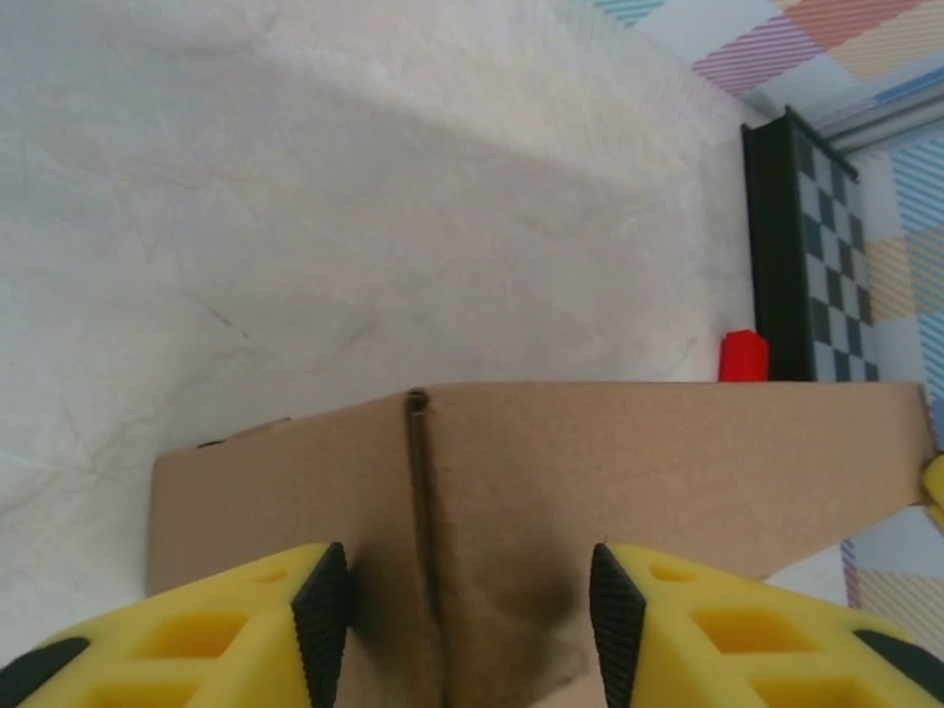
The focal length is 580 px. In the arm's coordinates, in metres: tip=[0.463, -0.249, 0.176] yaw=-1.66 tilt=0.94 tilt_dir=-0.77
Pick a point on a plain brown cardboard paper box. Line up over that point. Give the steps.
Plain brown cardboard paper box: at (469, 497)
Spot straight below the gripper: (468, 574)
Error right in the picture ≈ -0.006 m
Error up in the picture ≈ 0.013 m
Picture right, in the arm's axes = (cos(yaw), sin(yaw)) = (cos(-1.66), sin(-1.66)) = (-0.089, -0.996)
Picture up, in the arm's axes = (-sin(yaw), cos(yaw)) = (0.996, -0.089)
Move = error right · picture right + error up · picture up = -0.006 · (-0.089, -0.996) + 0.013 · (0.996, -0.089) = (0.013, 0.005) m
Goal = tip + move = (0.463, -0.249) + (0.013, 0.005) = (0.476, -0.244) m
Length of the move = √(0.013² + 0.005²) = 0.014 m
Lined up before the move (within 0.02 m)? 0.014 < 0.02, so yes
